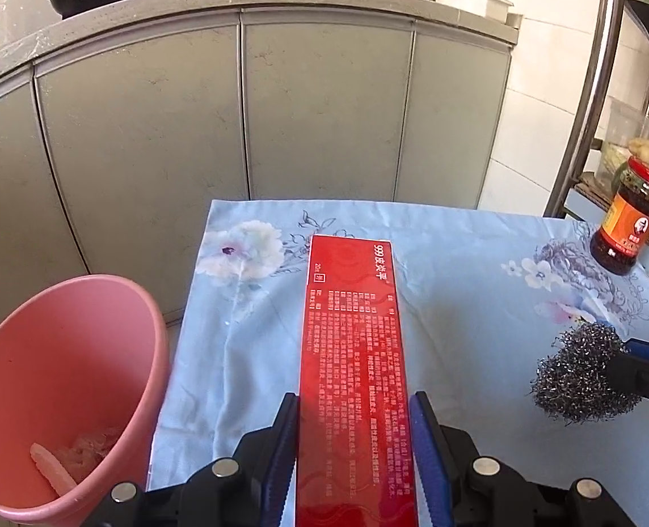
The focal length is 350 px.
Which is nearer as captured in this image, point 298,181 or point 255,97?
point 255,97

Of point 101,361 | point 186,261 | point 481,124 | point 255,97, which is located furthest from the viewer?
point 481,124

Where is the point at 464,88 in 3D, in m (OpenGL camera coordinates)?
(0.367, 0.498, -0.827)

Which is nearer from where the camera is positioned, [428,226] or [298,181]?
[428,226]

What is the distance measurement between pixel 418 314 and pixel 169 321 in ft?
2.457

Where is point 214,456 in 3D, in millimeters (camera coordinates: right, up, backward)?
(-61, -99, -158)

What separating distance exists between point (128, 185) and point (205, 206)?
6.96 inches

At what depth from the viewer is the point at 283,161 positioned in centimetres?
74.8

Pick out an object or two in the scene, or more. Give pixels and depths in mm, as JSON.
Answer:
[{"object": "steel wool", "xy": [576, 378], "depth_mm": 142}, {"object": "blue flowered tablecloth", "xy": [473, 299], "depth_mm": 270}, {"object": "pink bin", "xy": [59, 384], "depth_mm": 280}, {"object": "long red carton", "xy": [354, 373], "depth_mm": 123}]

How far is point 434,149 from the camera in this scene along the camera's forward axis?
914mm

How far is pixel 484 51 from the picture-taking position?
2.533ft

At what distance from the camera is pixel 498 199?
3.430ft

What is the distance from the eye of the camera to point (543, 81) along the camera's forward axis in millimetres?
755

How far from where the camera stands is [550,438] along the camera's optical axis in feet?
0.550

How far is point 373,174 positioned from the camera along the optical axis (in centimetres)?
87.7

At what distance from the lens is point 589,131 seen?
39.1 centimetres

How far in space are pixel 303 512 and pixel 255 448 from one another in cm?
2.9

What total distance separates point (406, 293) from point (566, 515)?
0.743 feet
